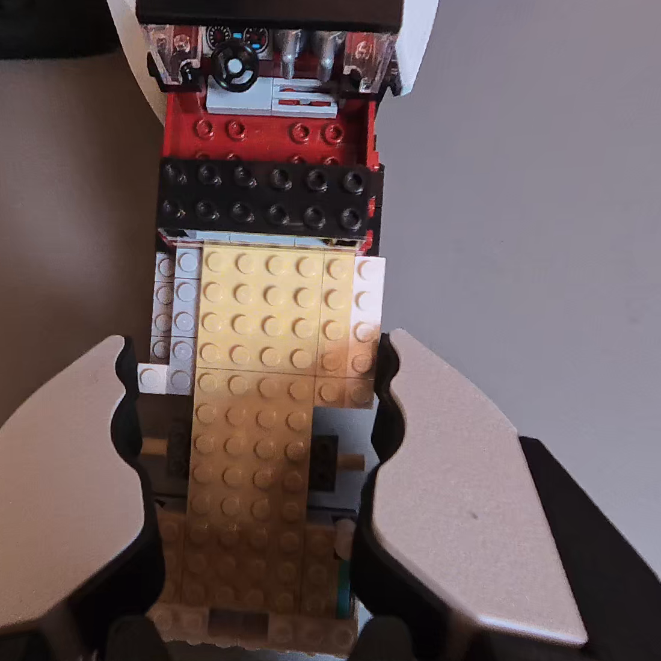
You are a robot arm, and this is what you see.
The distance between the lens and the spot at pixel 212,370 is 5 in.
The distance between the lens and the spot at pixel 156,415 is 7 in.
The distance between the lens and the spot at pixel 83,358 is 4 in.
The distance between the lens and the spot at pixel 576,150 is 8 in.
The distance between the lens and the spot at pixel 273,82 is 5 in.
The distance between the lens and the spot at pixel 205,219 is 4 in.
